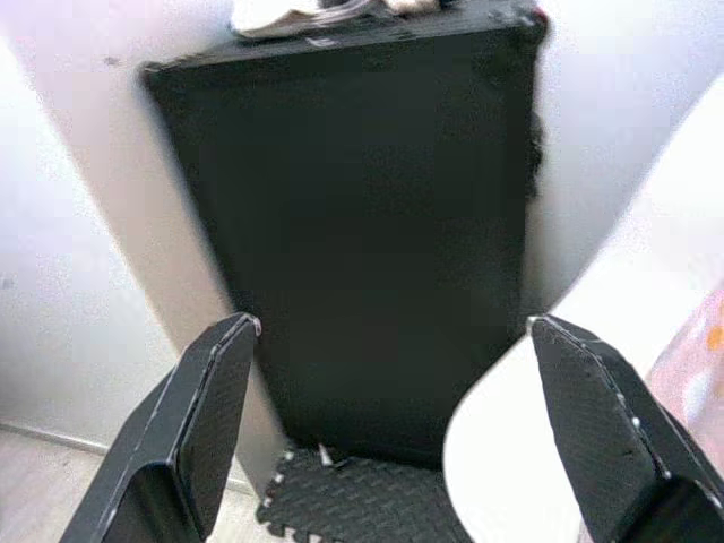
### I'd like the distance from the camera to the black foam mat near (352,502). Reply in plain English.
The black foam mat near (352,502) has a depth from the camera of 89.0 cm.

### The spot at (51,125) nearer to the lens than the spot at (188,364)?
nope

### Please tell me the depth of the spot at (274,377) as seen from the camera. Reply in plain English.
The spot at (274,377) is at a depth of 84.3 cm.

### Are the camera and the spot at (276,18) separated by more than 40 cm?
yep

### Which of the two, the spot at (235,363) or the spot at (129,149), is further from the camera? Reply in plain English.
Seen from the camera, of the spot at (235,363) and the spot at (129,149) the further one is the spot at (129,149).

